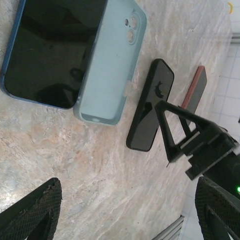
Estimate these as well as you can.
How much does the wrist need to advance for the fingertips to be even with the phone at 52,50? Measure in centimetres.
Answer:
10.1 centimetres
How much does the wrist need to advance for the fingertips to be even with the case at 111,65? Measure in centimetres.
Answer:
16.9 centimetres
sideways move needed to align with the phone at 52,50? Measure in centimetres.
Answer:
left 6.3 centimetres
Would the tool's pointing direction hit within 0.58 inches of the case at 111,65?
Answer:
no
